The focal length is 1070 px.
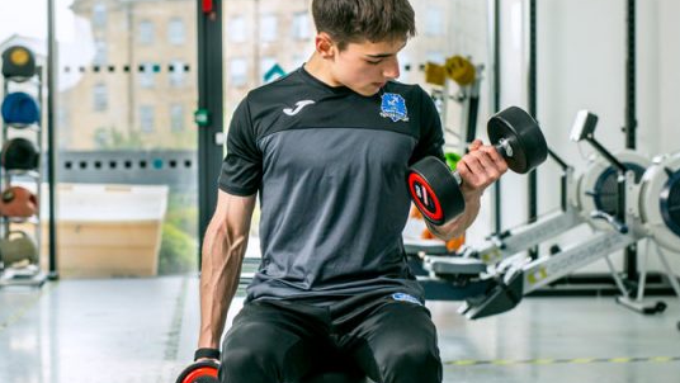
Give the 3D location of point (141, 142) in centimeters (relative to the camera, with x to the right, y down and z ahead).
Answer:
(-141, -35, 754)

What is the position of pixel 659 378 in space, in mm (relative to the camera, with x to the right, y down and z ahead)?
(1224, 719, 4196)

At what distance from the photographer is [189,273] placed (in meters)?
7.55

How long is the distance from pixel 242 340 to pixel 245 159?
0.42 metres

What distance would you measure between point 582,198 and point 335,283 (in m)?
3.92

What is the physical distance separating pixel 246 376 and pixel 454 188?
1.70 ft

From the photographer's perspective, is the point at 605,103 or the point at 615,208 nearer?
the point at 615,208

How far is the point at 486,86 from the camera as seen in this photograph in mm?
7252

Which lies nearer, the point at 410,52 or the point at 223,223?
the point at 223,223

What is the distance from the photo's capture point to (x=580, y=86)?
6.67 m

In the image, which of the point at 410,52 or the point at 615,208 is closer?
the point at 615,208

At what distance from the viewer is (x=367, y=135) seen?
2151 mm

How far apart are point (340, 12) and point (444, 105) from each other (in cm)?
481

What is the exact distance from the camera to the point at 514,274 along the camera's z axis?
4954mm

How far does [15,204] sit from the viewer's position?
6814 mm

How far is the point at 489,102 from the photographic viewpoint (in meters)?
7.23

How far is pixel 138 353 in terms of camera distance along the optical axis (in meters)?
4.70

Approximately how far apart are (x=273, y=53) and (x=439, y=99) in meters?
1.37

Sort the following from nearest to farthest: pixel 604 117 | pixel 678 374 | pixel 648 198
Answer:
pixel 678 374 < pixel 648 198 < pixel 604 117

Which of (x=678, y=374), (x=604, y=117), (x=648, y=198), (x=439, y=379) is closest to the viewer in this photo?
(x=439, y=379)

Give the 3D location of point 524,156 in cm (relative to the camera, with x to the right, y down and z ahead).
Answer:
(37, -7, 216)

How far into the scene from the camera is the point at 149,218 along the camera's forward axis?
752 cm

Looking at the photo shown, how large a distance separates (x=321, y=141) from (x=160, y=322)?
11.8 feet
